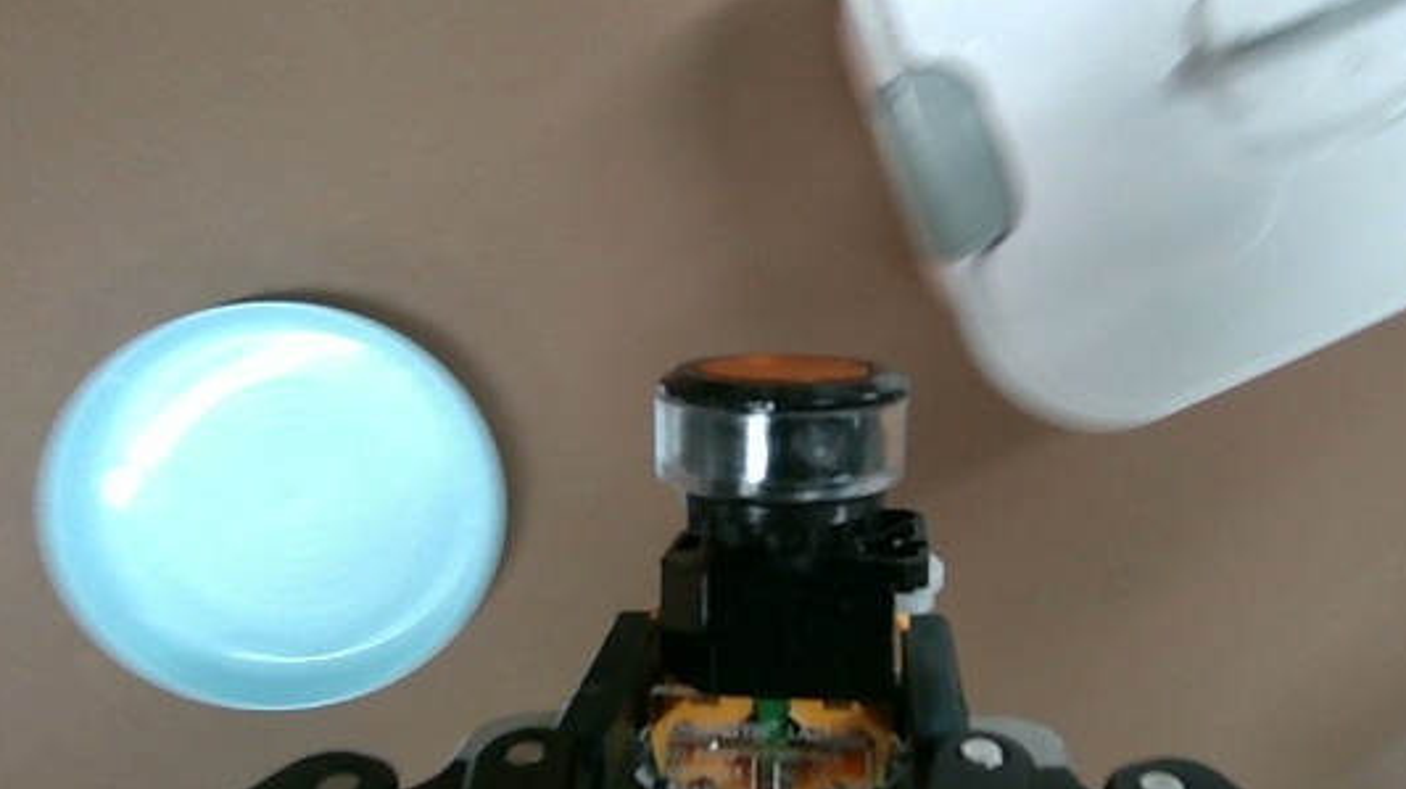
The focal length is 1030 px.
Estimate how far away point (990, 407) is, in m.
0.526
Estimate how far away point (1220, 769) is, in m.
0.582
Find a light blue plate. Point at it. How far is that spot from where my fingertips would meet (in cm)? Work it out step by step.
Where the fingertips would meet: at (777, 706), depth ≈ 16.4 cm
Light blue plate: at (273, 481), depth ≈ 45.6 cm
Forward = object depth − fingertip depth = 45.6 − 16.4 = 29.2 cm
Right of the fingertips ≈ -24.5 cm
Down from the fingertips ≈ 1.0 cm
Distance = √(forward² + right² + down²) = √(29.2² + (-24.5)² + 1.0²) = 38.1 cm
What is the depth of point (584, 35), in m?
0.463
